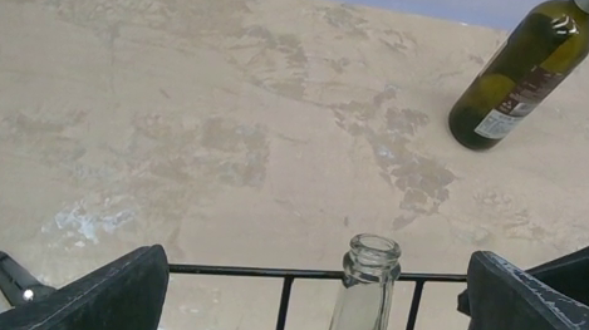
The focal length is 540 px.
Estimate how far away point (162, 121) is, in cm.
56.8
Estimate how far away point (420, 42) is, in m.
0.755
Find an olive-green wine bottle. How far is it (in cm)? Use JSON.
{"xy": [545, 48], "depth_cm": 54.1}
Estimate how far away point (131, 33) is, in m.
0.612
